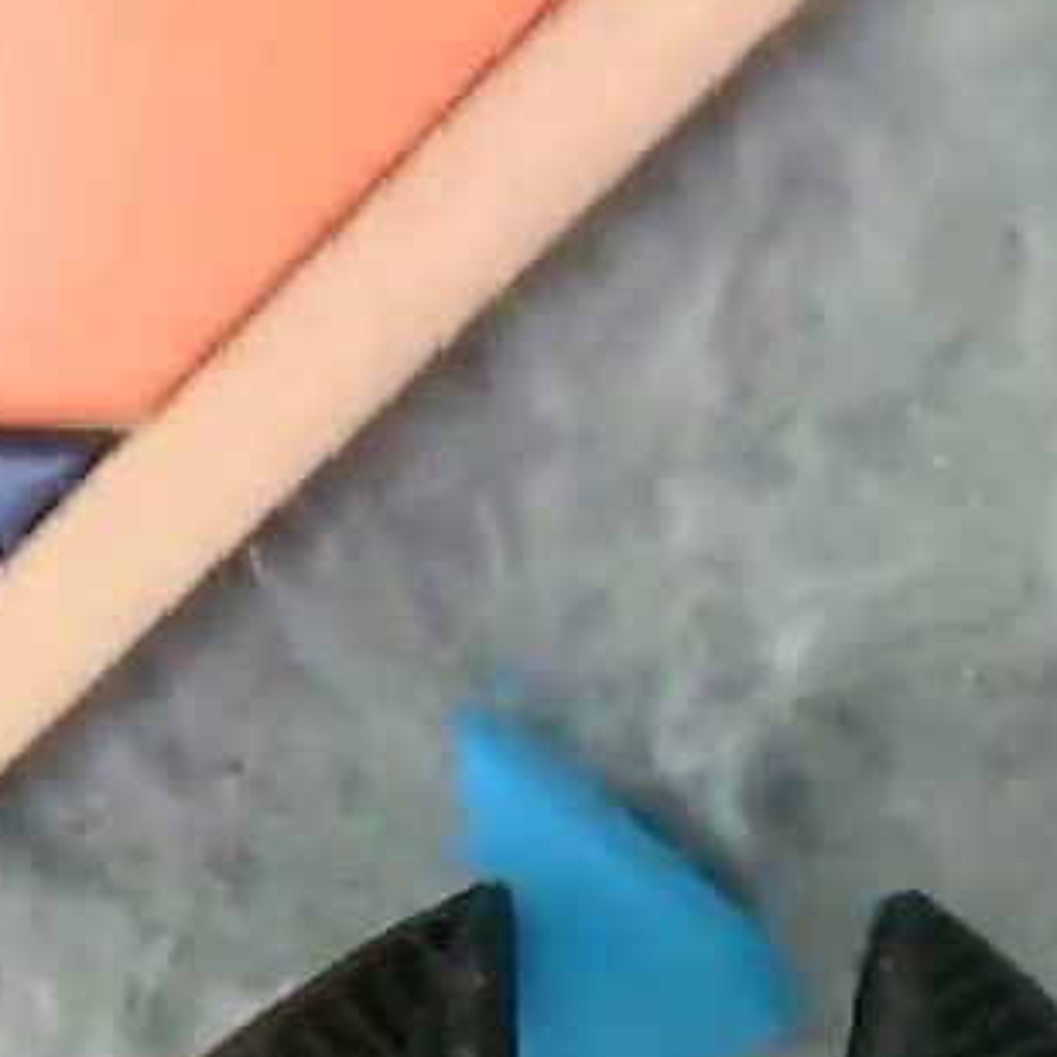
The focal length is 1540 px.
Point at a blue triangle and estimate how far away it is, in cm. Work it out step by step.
Location: (607, 993)
Opposite edges: (517, 966), (765, 934)
Size in the image = √((765 − 517)² + (966 − 934)²) = 250 px
Real size ≈ 2.0 cm
Depth = focal length × real size / size in the image = 1540 × 2.0 / 250 = 12.3 cm
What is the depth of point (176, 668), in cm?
12.0
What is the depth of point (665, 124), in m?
0.096
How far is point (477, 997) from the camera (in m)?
0.110
